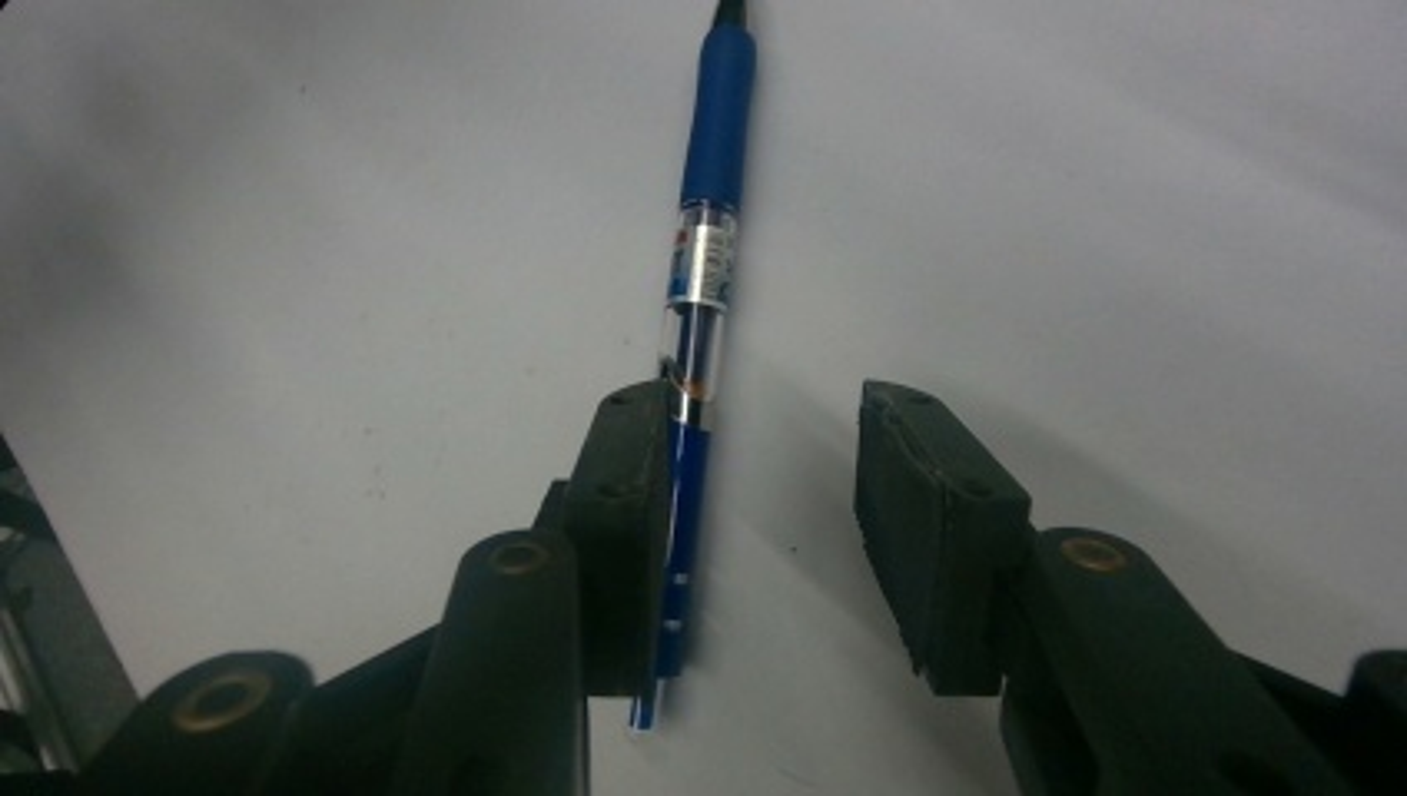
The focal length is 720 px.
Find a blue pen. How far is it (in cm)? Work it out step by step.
Pixel: (711, 197)
Opposite edges: (661, 363), (714, 369)
Size in the image = √((714 − 661)² + (369 − 363)²) = 53 px
Actual size ≈ 1.0 cm
Distance from the camera = focal length × actual size ÷ size in the image = 720 × 1.0 ÷ 53 = 13.6 cm
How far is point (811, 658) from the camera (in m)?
0.12
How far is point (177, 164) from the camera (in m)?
0.20
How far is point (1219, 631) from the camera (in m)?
0.10
